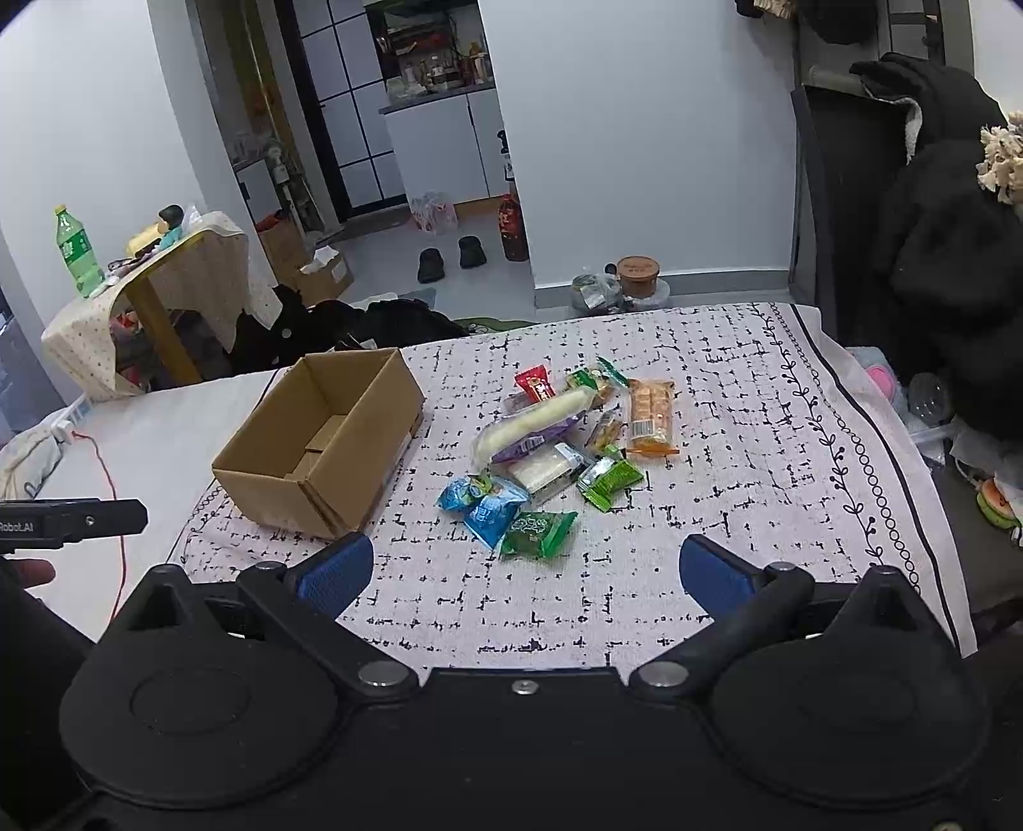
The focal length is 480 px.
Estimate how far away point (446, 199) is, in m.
2.353
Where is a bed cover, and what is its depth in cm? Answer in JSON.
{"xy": [797, 465], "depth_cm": 39.2}
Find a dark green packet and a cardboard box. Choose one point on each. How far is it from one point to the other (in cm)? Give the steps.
Dark green packet: pixel (534, 535), depth ≈ 37.9 cm
Cardboard box: pixel (282, 483), depth ≈ 38.4 cm
Gap across the image ≈ 22.7 cm
Depth gap = 38.4 - 37.9 = 0.5 cm
Distance = sqrt(gap across the image^2 + depth gap^2) = sqrt(22.7^2 + 0.5^2) = 22.7 cm
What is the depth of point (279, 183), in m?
2.606
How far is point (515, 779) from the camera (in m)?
0.039
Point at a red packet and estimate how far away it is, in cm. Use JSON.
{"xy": [534, 382], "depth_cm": 50.5}
